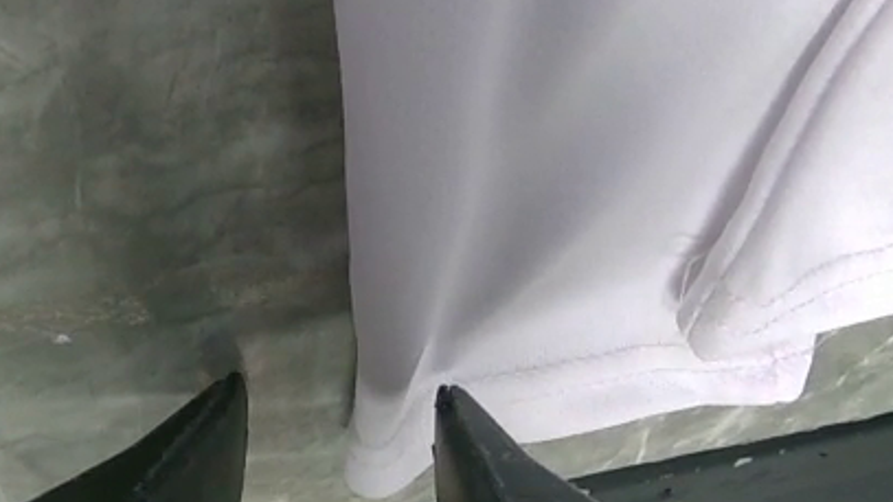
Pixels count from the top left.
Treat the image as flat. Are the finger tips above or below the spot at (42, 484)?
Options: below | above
above
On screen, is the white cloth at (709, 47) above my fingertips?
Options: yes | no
yes
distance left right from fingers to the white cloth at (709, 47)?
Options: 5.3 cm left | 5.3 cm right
5.3 cm right
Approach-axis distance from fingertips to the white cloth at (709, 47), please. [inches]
0.9 in
